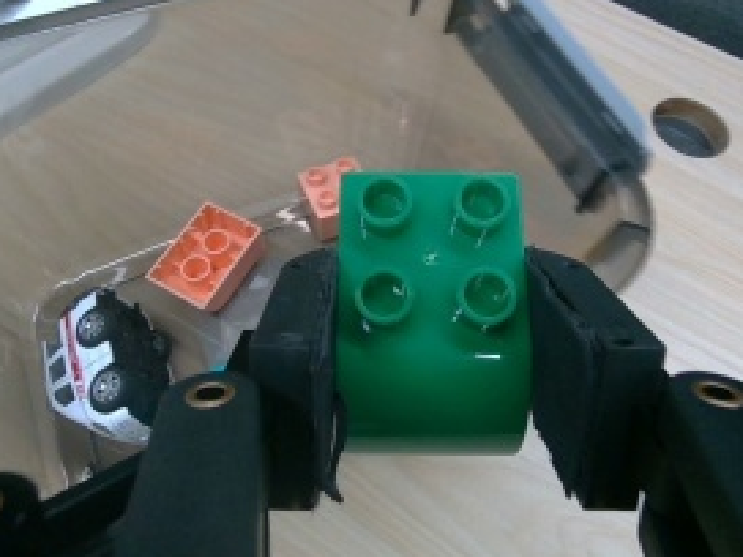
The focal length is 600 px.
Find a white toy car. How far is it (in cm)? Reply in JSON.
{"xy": [102, 364], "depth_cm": 22.7}
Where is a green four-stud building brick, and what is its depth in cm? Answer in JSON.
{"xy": [430, 304], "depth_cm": 9.7}
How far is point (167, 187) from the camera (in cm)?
28.4
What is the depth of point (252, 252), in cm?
28.4
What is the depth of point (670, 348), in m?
0.297
